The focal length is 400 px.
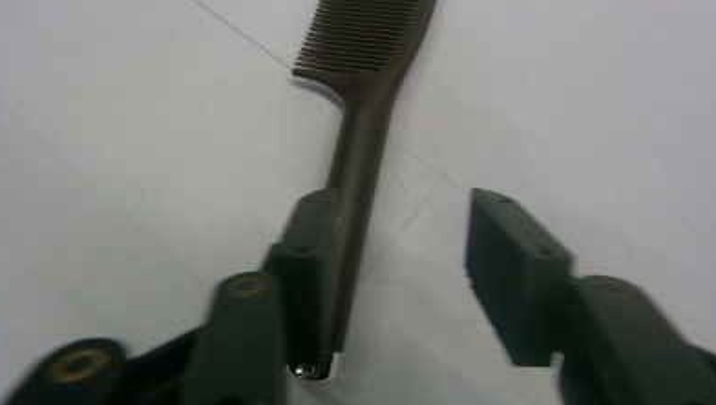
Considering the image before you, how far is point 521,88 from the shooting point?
167 millimetres

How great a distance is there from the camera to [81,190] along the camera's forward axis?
0.544ft

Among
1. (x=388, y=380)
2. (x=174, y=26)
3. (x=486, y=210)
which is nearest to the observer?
(x=486, y=210)

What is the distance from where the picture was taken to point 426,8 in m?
0.17

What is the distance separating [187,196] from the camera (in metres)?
0.16

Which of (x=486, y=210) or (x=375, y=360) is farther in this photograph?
(x=375, y=360)

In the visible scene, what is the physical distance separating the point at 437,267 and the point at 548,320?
0.08 metres

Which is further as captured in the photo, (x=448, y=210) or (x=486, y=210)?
(x=448, y=210)

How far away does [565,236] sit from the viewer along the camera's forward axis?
0.15m

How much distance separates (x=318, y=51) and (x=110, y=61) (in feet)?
0.31

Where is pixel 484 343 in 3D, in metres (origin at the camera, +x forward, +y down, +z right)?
(0.143, 0.052, 0.046)

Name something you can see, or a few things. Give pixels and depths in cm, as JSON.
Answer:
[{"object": "comb", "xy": [362, 121], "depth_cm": 15.3}]

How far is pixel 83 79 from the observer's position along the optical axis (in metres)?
0.18

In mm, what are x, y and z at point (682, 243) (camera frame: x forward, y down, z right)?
(148, 16, 124)

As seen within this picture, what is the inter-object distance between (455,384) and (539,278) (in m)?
0.09

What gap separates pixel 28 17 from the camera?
18.8cm

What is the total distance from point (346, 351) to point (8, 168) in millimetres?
161

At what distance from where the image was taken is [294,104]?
17.1 centimetres
